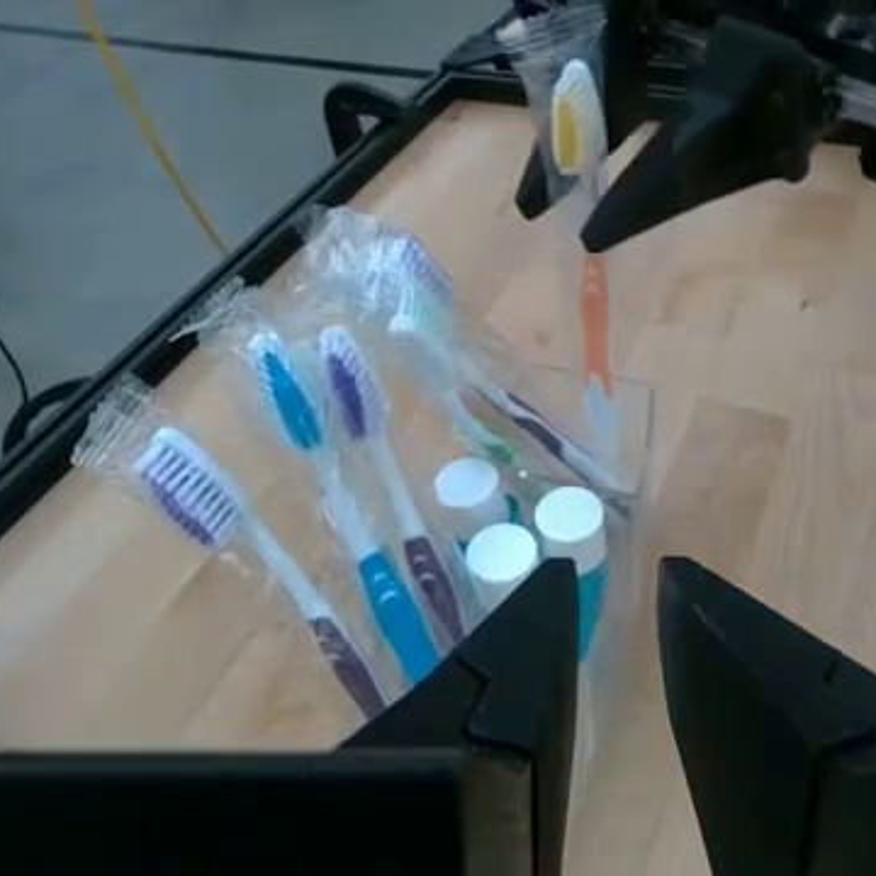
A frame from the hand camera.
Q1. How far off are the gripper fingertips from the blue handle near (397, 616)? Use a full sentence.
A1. The Euclidean distance from the gripper fingertips to the blue handle near (397, 616) is 12.2 cm.

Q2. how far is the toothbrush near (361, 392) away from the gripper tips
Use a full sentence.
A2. The Euclidean distance from the gripper fingertips to the toothbrush near (361, 392) is 11.1 cm.

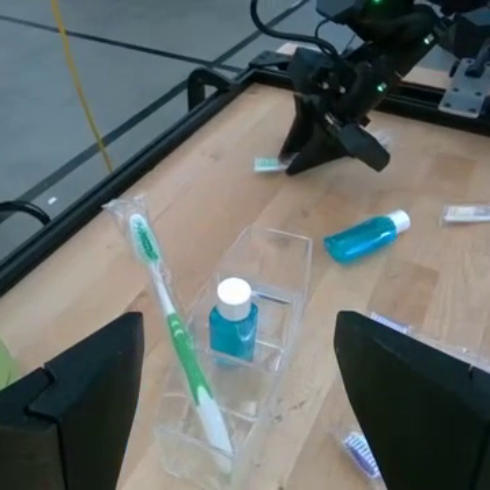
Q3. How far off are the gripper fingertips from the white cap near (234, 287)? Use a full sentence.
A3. The Euclidean distance from the gripper fingertips to the white cap near (234, 287) is 20.4 cm.

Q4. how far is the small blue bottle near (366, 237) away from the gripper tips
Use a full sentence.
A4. The Euclidean distance from the gripper fingertips to the small blue bottle near (366, 237) is 35.8 cm.

